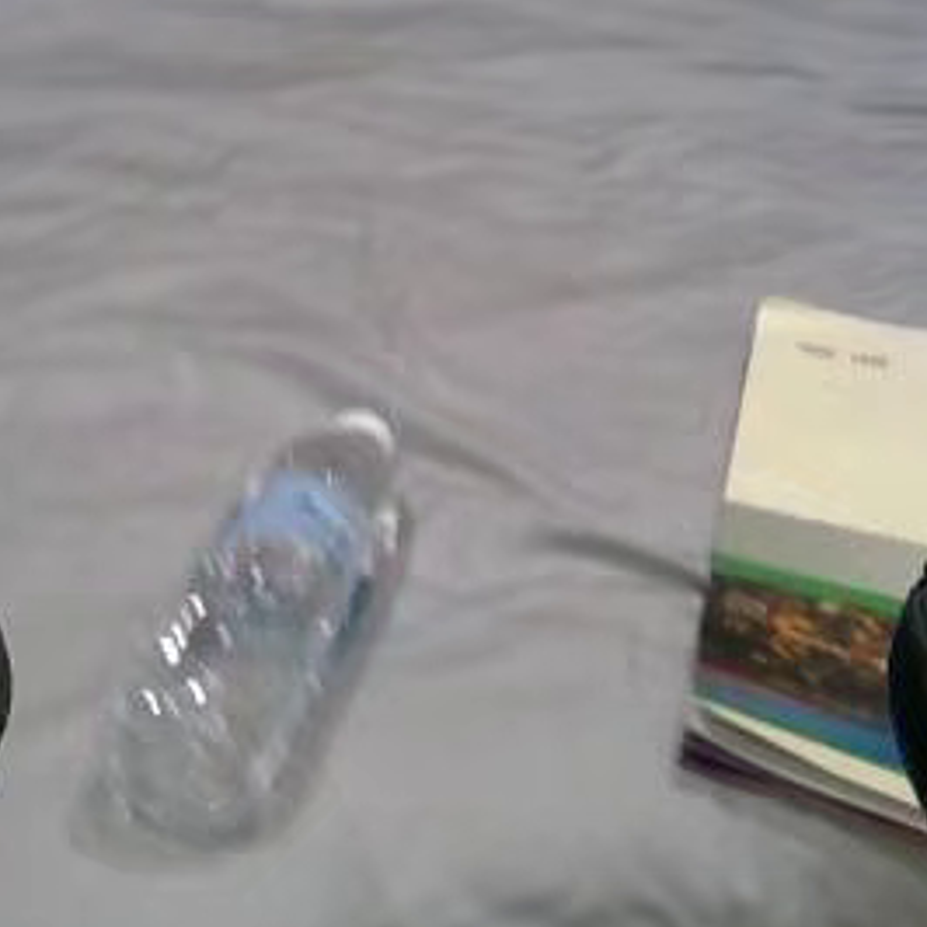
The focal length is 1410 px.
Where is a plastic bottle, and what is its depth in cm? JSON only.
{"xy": [242, 632], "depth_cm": 49.0}
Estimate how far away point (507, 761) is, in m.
0.459
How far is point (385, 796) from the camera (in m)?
0.451
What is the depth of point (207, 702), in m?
0.471
